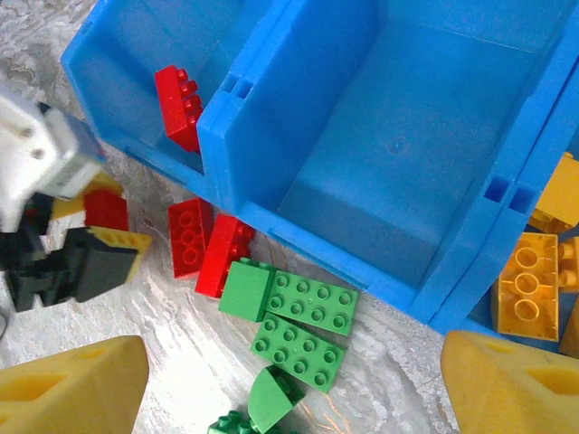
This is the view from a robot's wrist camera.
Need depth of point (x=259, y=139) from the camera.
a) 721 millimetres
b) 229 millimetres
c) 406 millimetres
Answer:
b
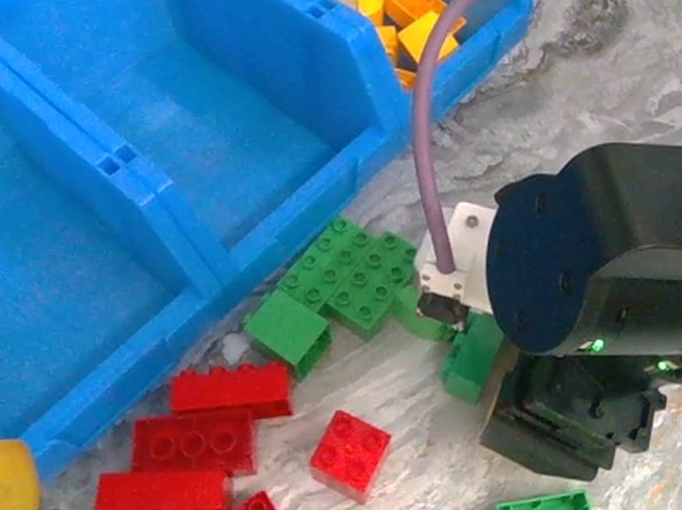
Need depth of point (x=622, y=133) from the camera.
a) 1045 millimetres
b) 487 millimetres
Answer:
b
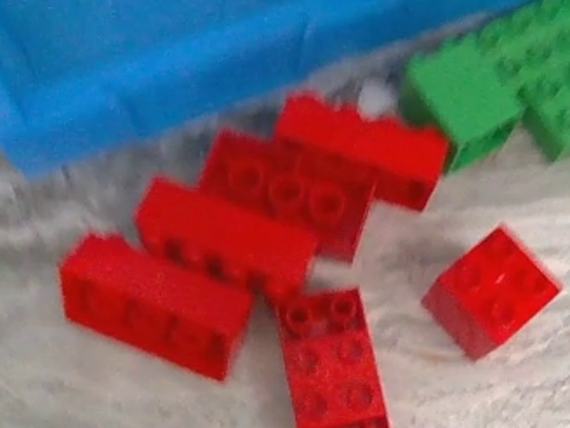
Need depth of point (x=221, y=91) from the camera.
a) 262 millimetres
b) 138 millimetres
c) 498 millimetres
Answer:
a
